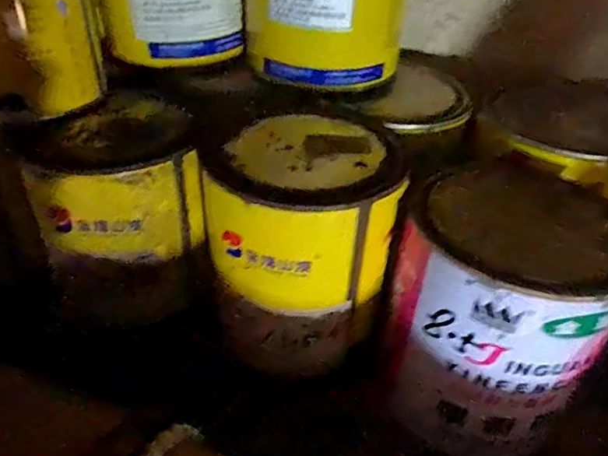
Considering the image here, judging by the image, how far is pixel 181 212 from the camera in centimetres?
24.7

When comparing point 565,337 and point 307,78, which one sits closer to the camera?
point 565,337

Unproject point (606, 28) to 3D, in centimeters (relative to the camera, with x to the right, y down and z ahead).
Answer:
(19.8, -13.1, 32.6)

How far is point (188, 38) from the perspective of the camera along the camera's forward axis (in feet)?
0.98

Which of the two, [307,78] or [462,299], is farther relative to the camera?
[307,78]

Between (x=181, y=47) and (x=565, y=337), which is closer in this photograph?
(x=565, y=337)

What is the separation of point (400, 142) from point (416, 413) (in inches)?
5.48

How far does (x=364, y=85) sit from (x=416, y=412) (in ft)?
0.61

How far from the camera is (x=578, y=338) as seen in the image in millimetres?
194

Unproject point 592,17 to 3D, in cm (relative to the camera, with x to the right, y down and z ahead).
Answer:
(18.9, -13.8, 32.5)

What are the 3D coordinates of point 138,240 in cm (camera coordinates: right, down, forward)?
(-8.3, 0.6, 24.3)

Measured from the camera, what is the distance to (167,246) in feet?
0.84

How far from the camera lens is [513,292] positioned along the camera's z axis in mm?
184

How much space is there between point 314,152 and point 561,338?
13.1cm

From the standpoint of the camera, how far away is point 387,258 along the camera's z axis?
240mm

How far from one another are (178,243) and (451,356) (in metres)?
0.14

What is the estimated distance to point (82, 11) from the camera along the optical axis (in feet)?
0.82

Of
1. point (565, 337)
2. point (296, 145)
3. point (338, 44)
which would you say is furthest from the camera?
point (338, 44)

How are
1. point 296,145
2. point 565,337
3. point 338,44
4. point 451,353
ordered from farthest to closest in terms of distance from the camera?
point 338,44
point 296,145
point 451,353
point 565,337

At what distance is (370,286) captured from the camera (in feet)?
0.79

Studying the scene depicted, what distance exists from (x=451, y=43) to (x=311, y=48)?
0.408 ft

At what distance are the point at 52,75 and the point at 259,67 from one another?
0.12 meters

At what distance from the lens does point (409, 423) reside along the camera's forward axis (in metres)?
0.25
